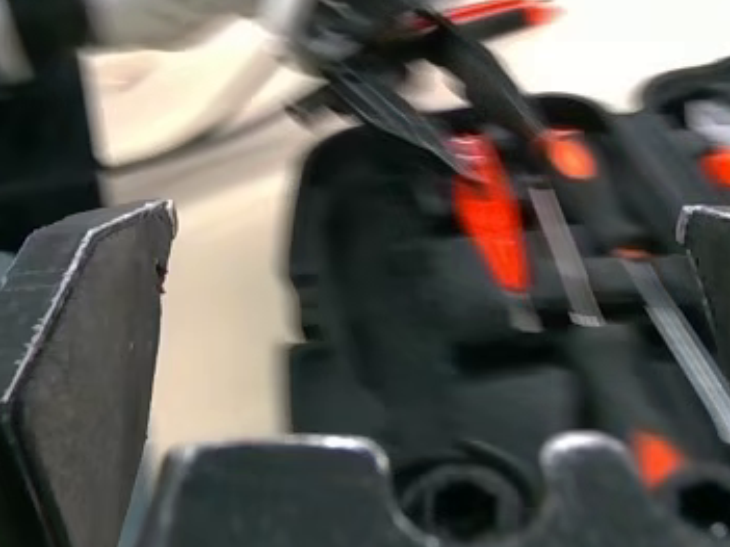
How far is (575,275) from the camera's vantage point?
28.0cm

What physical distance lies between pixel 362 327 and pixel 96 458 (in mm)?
207

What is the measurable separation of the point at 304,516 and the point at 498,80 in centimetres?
32.0

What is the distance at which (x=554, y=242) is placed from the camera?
296 millimetres

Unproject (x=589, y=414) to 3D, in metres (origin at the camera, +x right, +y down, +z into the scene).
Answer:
(0.064, 0.040, 0.236)

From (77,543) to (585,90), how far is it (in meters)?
0.40

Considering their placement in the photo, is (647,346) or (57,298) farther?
(647,346)

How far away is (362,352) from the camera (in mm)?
270

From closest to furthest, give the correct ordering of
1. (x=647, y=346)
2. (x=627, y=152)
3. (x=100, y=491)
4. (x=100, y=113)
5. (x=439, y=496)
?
(x=439, y=496) < (x=100, y=491) < (x=647, y=346) < (x=627, y=152) < (x=100, y=113)

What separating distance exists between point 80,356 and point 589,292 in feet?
0.74

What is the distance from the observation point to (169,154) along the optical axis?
43.7 centimetres

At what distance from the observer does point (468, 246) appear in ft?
0.98

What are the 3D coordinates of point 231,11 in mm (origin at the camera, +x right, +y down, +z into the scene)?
(-63, -125, 380)

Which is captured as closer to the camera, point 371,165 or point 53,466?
point 53,466

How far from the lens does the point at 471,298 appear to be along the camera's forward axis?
0.923ft

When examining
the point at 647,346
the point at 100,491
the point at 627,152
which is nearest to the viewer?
the point at 100,491

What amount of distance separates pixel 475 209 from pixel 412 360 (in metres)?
0.08

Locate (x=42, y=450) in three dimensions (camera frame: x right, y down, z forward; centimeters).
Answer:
(-2.4, 1.3, 6.3)

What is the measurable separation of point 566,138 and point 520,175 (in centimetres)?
2.6

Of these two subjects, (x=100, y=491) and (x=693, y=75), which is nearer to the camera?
(x=100, y=491)

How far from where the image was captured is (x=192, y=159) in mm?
430

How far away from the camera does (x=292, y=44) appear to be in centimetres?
36.6

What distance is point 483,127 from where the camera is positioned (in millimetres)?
356
